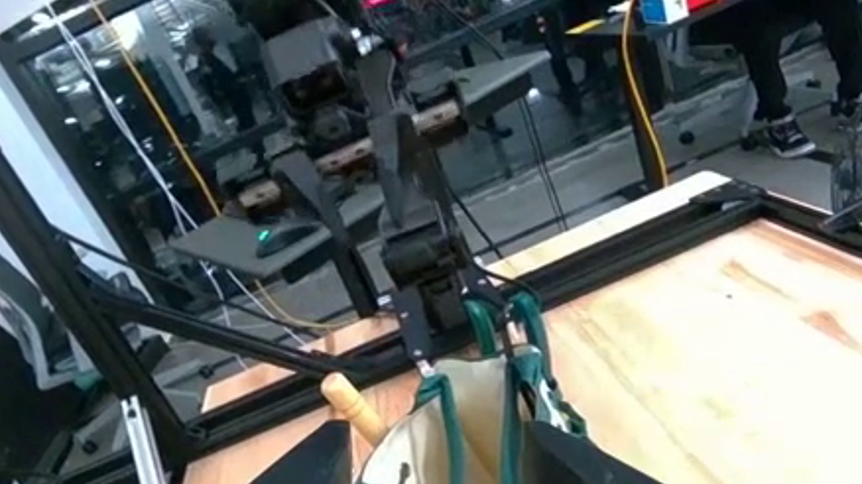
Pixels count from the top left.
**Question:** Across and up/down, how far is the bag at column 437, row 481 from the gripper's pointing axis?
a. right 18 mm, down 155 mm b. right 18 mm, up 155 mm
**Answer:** a.

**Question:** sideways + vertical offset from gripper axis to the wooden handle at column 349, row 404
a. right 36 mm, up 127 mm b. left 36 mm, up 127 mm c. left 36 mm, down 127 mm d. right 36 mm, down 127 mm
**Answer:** c.

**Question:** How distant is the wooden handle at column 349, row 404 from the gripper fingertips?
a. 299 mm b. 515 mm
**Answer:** a.

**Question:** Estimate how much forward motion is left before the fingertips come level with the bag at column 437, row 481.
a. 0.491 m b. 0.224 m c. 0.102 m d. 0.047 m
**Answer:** b.

